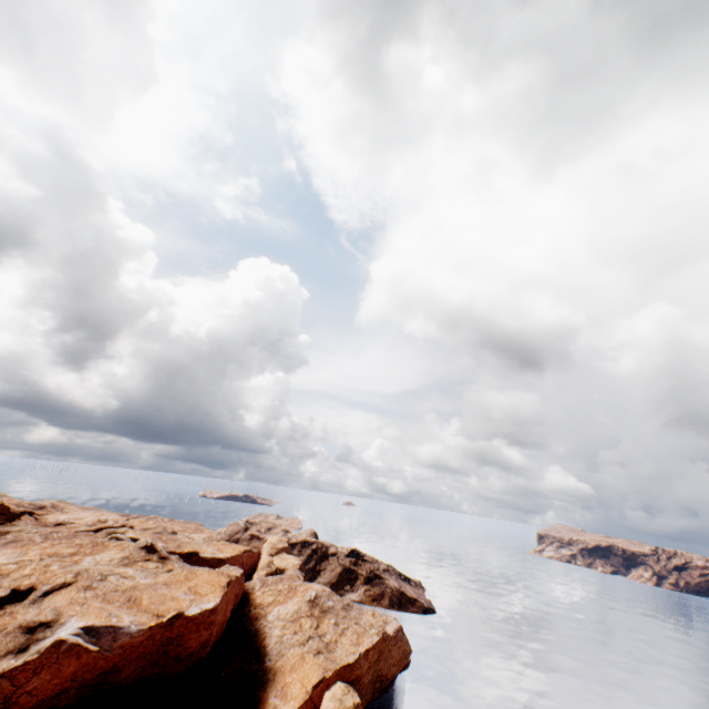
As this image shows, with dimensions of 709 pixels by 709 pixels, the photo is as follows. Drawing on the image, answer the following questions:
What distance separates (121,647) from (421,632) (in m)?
56.9

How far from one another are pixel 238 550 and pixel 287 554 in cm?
1185

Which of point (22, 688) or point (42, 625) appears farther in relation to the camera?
point (42, 625)

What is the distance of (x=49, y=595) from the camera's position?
113 ft

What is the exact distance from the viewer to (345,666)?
4016 centimetres

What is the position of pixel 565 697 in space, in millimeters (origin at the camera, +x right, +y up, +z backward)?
(30900, -50203, -51906)

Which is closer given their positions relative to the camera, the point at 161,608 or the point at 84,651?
the point at 84,651

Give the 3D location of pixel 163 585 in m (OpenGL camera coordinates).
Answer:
(-22.42, -27.10, -41.59)

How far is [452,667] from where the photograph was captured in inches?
2199

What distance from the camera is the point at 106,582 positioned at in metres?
39.3

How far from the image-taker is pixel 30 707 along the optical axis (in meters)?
24.8

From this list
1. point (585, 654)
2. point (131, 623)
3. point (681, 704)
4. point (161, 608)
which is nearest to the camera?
point (131, 623)

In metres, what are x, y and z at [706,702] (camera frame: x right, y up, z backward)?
(55.97, -55.44, -56.41)

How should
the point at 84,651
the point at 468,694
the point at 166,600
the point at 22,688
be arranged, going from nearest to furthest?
the point at 22,688
the point at 84,651
the point at 166,600
the point at 468,694

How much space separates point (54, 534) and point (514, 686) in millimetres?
72888

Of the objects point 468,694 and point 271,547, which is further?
point 271,547

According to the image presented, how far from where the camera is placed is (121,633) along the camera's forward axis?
99.7 ft

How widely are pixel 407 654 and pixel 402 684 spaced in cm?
451

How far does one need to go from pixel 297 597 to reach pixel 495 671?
33.7 metres

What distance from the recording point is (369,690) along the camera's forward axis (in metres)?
43.4

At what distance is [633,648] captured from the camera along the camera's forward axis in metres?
74.8

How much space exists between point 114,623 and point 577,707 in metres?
61.4

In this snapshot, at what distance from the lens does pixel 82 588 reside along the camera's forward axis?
3594 centimetres
